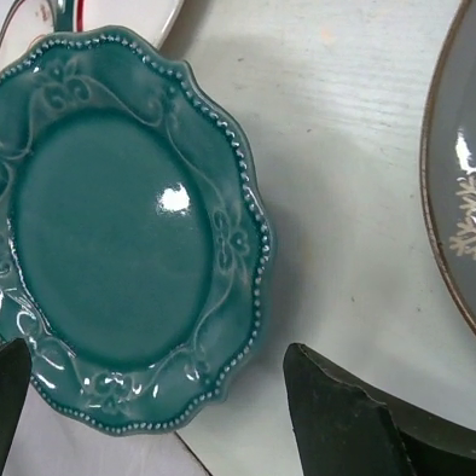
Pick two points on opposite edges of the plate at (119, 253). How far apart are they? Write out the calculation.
Actual size ≈ 19.4 cm
Edges: (61, 33), (167, 428)
Size in the image = √((167 − 61)² + (428 − 33)²) = 409 px
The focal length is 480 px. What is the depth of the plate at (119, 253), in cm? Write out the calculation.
Distance from the camera = focal length × actual size ÷ size in the image = 480 × 19.4 ÷ 409 = 22.8 cm
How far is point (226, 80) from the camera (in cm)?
27.8
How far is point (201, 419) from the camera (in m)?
0.290
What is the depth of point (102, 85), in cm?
21.8
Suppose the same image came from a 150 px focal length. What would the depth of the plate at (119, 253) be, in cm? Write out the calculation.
Distance from the camera = focal length × actual size ÷ size in the image = 150 × 19.4 ÷ 409 = 7.1 cm
